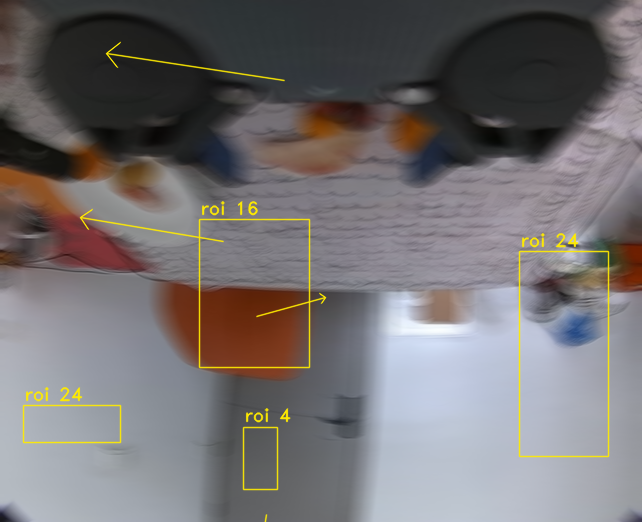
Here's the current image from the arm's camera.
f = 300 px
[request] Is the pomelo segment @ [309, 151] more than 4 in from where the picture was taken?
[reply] Yep.
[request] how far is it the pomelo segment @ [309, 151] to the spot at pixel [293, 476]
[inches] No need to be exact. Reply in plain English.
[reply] Looks like 67 in.
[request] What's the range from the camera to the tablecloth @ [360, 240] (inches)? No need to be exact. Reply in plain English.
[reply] About 14 in.
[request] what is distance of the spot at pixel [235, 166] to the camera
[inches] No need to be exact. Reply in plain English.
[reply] Around 5 in.
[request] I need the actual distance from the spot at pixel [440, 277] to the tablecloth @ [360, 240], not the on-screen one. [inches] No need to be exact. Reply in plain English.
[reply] ~7 in
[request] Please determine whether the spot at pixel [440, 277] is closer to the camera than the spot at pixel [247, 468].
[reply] Yep.
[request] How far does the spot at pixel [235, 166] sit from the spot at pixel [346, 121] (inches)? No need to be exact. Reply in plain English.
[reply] approx 4 in
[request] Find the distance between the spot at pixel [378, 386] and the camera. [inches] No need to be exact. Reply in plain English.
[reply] Close to 59 in.
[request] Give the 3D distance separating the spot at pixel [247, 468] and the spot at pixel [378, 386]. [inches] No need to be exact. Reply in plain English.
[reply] It comes to 36 in.
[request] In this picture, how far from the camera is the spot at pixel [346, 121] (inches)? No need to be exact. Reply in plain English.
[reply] Maybe 8 in.
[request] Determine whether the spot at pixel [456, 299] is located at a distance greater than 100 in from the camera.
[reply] Nope.
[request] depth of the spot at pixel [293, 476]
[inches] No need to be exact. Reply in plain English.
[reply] Estimated at 51 in.
